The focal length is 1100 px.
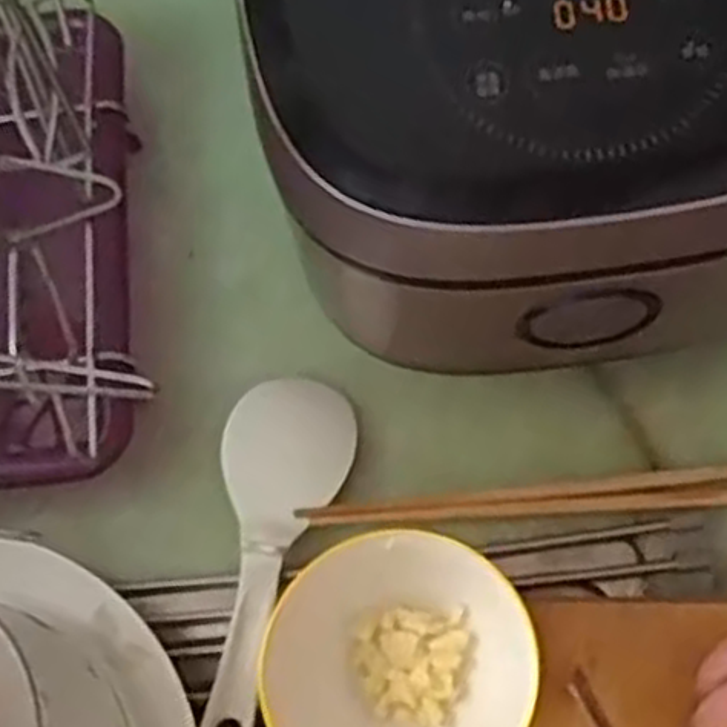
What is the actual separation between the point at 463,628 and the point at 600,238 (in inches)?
7.57

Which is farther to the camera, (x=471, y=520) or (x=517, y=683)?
(x=471, y=520)

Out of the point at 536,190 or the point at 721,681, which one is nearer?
the point at 536,190

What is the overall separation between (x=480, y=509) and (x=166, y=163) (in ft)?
1.000

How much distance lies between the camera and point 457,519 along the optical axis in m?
0.551

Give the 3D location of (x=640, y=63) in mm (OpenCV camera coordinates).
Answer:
(100, -108, 392)

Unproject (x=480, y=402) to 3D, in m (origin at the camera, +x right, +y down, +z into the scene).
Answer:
(0.063, 0.021, 0.583)

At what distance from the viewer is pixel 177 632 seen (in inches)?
21.92

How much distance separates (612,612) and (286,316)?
9.20 inches

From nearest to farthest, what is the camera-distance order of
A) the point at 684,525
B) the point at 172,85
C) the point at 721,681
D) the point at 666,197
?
the point at 666,197 → the point at 721,681 → the point at 684,525 → the point at 172,85

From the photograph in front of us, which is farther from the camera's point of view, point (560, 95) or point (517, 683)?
point (517, 683)

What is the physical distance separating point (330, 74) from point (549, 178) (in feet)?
0.295

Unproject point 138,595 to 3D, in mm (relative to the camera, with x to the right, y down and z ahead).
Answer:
(-113, 117, 561)

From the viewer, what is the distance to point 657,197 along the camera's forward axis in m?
0.391

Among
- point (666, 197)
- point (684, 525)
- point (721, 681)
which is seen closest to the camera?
point (666, 197)

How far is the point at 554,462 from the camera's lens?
0.575 meters

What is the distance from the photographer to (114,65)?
2.033 feet

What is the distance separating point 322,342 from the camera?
594 millimetres

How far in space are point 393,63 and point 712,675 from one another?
29.0 centimetres

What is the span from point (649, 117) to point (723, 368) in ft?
0.755

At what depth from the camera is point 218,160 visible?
66.2 cm

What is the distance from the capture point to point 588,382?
58.0cm

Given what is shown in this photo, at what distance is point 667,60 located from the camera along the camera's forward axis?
39.3 cm
